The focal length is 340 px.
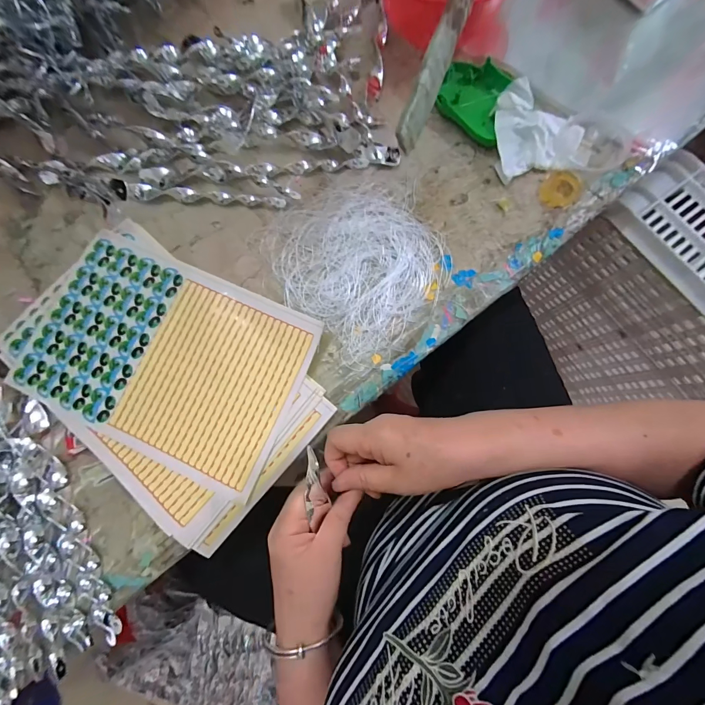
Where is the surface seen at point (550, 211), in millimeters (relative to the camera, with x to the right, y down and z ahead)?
(238, -170, 411)

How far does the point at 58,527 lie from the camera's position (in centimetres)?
39.1

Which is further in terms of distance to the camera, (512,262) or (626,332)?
(626,332)

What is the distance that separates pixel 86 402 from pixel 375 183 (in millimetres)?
439

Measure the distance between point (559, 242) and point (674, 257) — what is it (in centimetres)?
18.2

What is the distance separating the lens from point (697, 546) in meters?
0.162

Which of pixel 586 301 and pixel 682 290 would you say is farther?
pixel 586 301

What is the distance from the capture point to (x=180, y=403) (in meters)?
0.400

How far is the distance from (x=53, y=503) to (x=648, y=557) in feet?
1.790

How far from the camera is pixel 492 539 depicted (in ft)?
0.706

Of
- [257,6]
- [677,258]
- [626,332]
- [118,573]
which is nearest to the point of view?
[118,573]

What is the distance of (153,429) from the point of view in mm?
394

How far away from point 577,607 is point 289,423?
286 mm

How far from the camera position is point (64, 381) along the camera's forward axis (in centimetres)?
40.8

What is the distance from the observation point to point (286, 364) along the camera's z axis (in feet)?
1.294

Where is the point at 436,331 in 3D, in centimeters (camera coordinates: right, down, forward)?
(9.9, -2.4, 40.0)

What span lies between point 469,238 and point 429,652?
0.391m

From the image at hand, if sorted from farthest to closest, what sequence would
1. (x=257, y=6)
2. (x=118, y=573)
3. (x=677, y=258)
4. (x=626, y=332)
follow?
(x=626, y=332)
(x=257, y=6)
(x=677, y=258)
(x=118, y=573)

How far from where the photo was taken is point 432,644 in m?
0.201

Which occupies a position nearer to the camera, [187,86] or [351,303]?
[351,303]

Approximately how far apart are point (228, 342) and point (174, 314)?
0.076 meters

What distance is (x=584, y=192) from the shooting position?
0.408m

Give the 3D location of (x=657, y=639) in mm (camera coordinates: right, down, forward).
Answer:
(130, 123, 146)
